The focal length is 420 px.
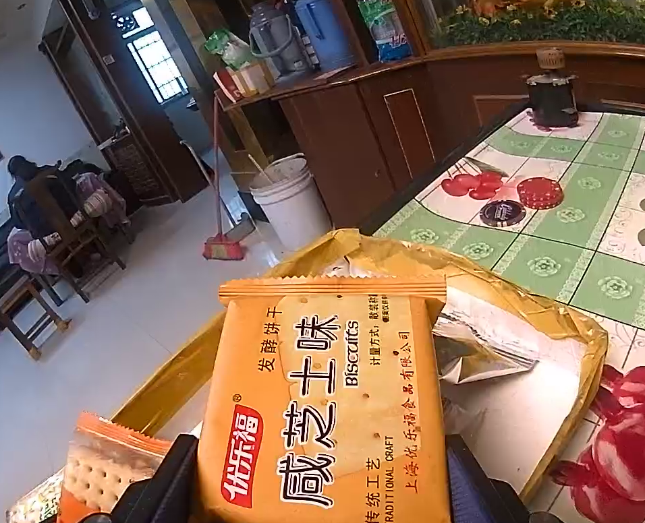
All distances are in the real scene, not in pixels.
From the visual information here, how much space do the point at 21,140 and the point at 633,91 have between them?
204.12 inches

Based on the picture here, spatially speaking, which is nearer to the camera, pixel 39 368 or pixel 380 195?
pixel 380 195

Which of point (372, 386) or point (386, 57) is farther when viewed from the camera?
point (386, 57)

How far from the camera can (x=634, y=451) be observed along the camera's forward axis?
5.10 inches

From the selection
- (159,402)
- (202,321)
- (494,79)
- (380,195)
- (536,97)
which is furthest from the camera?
(202,321)

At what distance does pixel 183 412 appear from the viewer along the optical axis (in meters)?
0.228

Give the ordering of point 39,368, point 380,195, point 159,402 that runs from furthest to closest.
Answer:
1. point 39,368
2. point 380,195
3. point 159,402

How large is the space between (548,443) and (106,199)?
3.330 metres

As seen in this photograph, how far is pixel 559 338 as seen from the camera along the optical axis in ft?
0.556

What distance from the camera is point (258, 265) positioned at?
6.689 feet

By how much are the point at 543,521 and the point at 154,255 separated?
3.021 meters

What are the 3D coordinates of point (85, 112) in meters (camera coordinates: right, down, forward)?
(-2.628, -1.800, 3.961)

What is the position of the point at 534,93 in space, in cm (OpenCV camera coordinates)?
(24.2, -20.6, 41.3)

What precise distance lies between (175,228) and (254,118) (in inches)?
57.02

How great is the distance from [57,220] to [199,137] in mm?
1630

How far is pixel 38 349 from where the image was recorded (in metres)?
2.460

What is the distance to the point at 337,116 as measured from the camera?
1.433 m

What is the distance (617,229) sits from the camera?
24.5 cm

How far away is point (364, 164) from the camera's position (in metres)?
1.500

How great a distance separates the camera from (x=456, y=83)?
119.1 cm

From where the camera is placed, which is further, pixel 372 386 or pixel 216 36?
pixel 216 36

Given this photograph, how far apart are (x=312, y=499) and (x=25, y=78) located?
5369 millimetres

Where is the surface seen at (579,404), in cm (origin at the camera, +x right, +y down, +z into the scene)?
(9.7, 4.9, 12.8)
